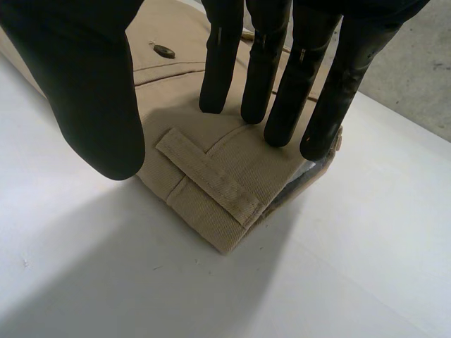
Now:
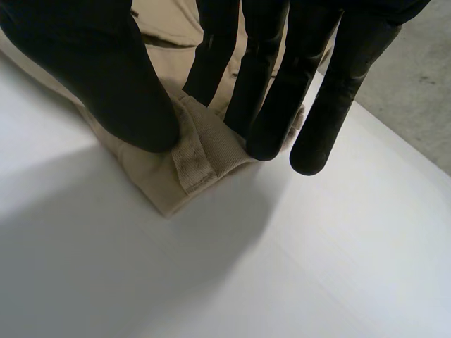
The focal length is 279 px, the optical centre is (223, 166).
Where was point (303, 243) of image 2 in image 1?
[345, 254]
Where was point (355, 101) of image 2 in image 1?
[369, 97]
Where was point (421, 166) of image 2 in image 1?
[448, 154]
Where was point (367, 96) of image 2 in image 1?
[381, 91]
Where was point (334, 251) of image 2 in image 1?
[376, 258]
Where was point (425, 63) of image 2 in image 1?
[436, 50]
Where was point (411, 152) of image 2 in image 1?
[436, 141]
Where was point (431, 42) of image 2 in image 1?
[440, 29]
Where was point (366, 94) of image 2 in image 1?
[379, 88]
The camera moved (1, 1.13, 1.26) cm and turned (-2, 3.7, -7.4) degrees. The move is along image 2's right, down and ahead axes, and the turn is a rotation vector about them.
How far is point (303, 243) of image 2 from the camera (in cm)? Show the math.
Match in image 1: (345, 254)
Lens distortion: small
With the camera's turn undone = (345, 254) rotated by (2, -3.7, 7.4) degrees = (312, 255)
Disparity in y = 255 - 243 = 12 px
Pixels from centre = 255 - 166 = 89 px
Depth = (focal length · move down - pixels from centre · move ahead) / disparity = (279 · 1.13 - 89 · 1.26) / 12 = (315.27 - 112.14) / 12 = 203.13 / 12 = 16.9 cm
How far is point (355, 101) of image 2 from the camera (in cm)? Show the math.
Match in image 1: (369, 97)
Lens distortion: small
With the camera's turn undone = (369, 97) rotated by (2, -3.7, 7.4) degrees = (356, 107)
Disparity in y = 107 - 101 = 6 px, too small to triangulate
Estimated depth ≈ 59.6 cm
